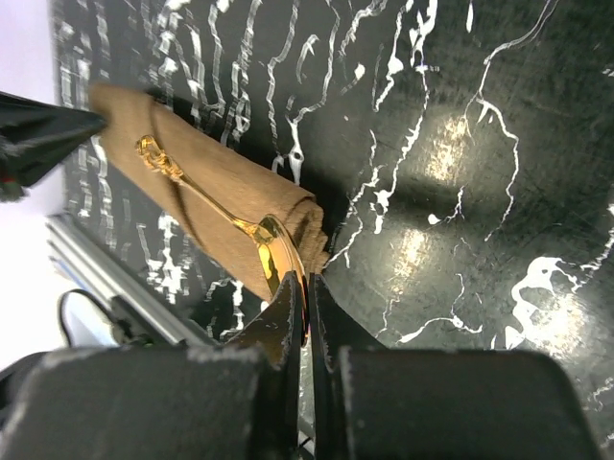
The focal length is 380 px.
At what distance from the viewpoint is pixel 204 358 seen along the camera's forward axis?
33 millimetres

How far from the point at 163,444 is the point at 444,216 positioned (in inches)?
7.35

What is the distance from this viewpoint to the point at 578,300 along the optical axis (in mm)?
166

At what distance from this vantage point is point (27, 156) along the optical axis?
0.886ft

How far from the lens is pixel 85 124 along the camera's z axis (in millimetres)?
302

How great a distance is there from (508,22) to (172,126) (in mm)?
229

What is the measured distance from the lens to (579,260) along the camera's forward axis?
0.163 metres

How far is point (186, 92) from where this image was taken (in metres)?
0.301

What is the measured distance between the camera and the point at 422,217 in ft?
0.665

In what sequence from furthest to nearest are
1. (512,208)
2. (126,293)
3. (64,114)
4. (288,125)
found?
(126,293) > (64,114) > (288,125) > (512,208)

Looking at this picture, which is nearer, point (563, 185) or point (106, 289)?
point (563, 185)

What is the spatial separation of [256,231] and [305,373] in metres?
0.114

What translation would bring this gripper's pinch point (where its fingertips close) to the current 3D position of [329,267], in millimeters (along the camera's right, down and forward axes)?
(14, 3, 102)

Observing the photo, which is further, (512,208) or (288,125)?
(288,125)

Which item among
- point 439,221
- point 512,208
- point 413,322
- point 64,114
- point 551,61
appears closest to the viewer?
point 551,61

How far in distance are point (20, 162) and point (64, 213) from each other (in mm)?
297

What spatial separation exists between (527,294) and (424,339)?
0.064 meters

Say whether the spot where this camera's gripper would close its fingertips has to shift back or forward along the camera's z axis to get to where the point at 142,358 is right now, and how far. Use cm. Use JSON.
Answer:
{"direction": "back", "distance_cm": 11.6}

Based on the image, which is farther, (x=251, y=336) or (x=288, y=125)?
(x=288, y=125)

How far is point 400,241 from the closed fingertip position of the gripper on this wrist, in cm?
8.5

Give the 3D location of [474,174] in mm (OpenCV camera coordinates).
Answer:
(79, -29, 182)

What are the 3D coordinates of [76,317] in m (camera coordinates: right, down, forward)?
(-0.359, 0.128, 0.569)

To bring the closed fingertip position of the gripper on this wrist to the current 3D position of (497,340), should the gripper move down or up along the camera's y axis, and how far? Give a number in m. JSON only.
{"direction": "down", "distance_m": 0.036}

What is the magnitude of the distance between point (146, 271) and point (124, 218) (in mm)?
64

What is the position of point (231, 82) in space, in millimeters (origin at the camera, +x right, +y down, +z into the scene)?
(-57, -108, 267)

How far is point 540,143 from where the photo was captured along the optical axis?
0.162 metres

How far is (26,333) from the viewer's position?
62.8 cm
